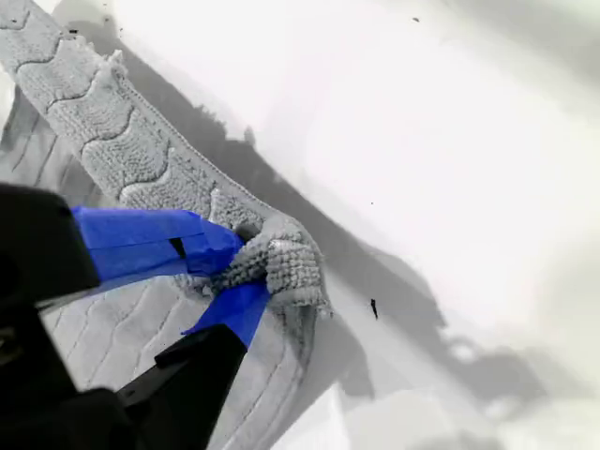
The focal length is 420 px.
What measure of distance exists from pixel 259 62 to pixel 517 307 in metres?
0.142

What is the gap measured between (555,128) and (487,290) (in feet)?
0.192

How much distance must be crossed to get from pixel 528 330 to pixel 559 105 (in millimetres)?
76

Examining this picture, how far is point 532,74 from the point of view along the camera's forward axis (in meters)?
0.142

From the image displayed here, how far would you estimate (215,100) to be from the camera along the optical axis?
19.6 cm

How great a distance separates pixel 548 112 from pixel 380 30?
6.8cm

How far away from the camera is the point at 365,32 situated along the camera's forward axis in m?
0.166

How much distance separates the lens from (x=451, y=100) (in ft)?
0.504

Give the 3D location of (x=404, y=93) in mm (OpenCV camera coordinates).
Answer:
(38, -50, 160)

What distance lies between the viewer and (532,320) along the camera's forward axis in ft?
0.479

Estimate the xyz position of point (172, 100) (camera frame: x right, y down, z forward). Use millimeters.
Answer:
(-64, -60, 206)

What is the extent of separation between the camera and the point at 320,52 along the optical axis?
0.174 meters

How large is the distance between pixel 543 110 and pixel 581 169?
23 millimetres

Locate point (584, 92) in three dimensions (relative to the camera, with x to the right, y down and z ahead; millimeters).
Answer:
(90, -42, 136)

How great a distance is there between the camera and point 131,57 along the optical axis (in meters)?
0.215

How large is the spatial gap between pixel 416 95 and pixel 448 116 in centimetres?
1.5

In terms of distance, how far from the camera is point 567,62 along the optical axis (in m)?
0.138

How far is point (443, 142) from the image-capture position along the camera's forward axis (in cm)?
15.5
